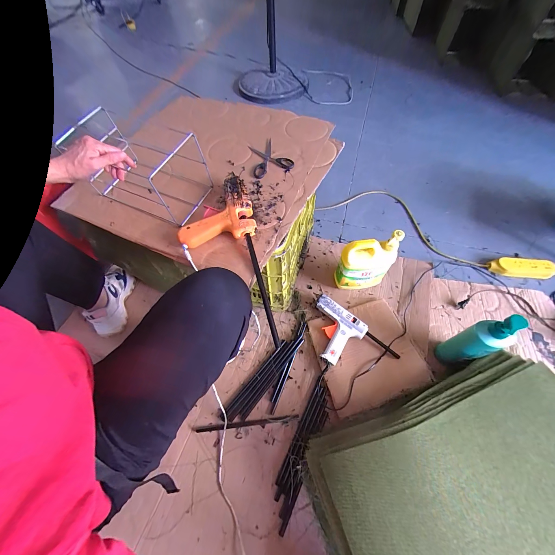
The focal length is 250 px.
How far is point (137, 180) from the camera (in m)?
0.486
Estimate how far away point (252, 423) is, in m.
0.638
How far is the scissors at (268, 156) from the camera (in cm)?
65.0
